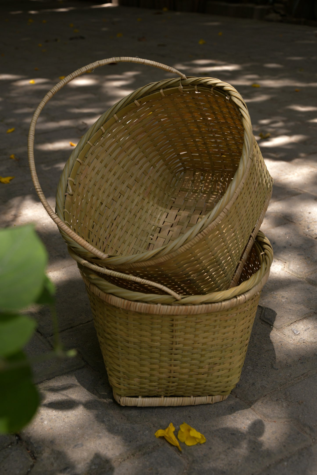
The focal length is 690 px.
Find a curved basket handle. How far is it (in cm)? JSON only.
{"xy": [31, 139], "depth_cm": 98.1}
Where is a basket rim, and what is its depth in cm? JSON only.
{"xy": [211, 216], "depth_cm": 86.7}
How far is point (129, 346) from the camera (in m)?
0.934
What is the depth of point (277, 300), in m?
1.173
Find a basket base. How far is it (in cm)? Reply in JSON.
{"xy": [168, 400], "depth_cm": 95.9}
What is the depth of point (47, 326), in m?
1.121
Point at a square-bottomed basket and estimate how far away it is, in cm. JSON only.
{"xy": [176, 337], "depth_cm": 91.3}
